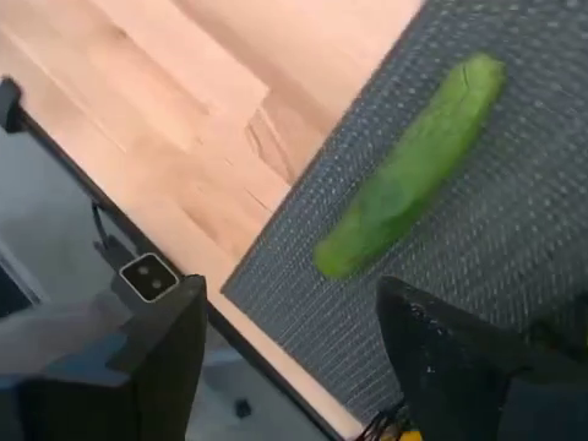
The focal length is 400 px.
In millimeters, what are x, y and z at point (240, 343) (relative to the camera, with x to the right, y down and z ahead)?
(-51, 116, 372)

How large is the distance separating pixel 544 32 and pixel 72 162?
1.315 ft

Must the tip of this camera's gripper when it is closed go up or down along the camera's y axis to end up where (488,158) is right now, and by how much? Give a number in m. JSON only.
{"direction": "up", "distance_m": 0.056}

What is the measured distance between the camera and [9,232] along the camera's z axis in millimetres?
1866

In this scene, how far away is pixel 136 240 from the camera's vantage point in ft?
1.239

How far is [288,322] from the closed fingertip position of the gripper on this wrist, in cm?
24.1

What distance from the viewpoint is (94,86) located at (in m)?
0.349

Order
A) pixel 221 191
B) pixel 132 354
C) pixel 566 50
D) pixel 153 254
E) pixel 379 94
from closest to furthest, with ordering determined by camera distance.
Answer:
1. pixel 132 354
2. pixel 566 50
3. pixel 379 94
4. pixel 221 191
5. pixel 153 254

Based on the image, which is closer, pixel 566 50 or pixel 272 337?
pixel 566 50

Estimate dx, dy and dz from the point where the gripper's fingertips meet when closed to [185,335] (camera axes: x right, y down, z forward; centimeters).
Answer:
(-2.4, 0.5, -2.9)

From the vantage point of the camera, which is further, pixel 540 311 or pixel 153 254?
pixel 153 254

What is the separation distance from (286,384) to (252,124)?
233 mm

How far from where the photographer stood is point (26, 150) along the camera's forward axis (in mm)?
418

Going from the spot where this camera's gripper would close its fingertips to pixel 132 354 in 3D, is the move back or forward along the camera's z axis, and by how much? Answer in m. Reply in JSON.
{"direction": "back", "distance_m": 0.048}

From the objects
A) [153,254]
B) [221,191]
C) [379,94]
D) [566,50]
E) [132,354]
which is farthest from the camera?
[153,254]

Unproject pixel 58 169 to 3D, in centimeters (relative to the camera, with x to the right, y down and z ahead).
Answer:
(-25.4, -5.5, 40.5)

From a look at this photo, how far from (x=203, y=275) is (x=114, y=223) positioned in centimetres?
10.9

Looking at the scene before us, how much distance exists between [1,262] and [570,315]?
7.898ft

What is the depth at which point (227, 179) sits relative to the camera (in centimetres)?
32.2

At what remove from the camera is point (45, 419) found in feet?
0.118

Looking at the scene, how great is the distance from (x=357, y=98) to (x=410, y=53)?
4.1cm

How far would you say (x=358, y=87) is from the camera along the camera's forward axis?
26.1cm

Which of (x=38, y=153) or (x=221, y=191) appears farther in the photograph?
(x=38, y=153)

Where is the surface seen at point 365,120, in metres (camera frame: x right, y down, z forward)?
(0.046, -0.065, 0.265)

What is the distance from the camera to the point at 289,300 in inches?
13.15

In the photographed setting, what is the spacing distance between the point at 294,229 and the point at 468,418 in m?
0.243

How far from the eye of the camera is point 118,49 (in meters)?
0.327
